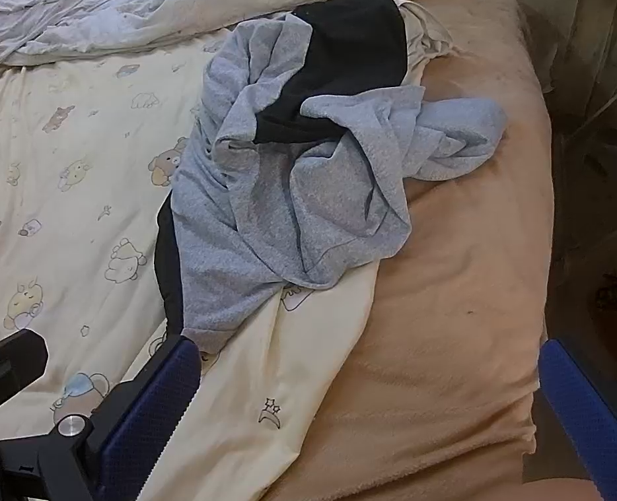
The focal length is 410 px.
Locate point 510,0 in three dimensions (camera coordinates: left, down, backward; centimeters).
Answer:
(-40.1, -51.2, -65.0)

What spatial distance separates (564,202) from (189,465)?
96.4cm

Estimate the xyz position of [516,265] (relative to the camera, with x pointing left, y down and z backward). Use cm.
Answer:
(-14.6, 1.2, -26.4)

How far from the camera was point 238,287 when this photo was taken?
0.886 feet

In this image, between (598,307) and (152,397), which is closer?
(152,397)

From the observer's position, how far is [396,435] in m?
0.206

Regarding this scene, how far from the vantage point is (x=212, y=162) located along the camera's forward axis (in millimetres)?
335

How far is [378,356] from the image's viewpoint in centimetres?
23.6

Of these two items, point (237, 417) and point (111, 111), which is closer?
point (237, 417)

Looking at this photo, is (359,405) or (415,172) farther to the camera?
(415,172)

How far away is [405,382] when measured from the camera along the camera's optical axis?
0.224 metres

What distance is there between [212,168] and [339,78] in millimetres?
137

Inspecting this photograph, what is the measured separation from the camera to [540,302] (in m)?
0.250

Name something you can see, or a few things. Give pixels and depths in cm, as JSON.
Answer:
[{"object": "brown sheet", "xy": [450, 307], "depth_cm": 25.0}]

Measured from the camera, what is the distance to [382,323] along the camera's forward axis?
24.9 cm

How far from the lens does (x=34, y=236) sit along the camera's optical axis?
1.117ft

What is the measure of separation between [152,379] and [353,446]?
15.4 cm

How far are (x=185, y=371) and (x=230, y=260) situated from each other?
7.29 inches
